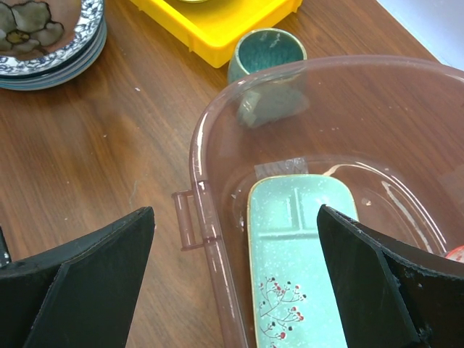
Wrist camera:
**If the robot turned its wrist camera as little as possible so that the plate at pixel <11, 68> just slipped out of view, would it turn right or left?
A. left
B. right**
B.

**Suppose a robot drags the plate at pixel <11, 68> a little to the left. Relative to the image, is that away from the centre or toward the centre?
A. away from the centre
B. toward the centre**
A.

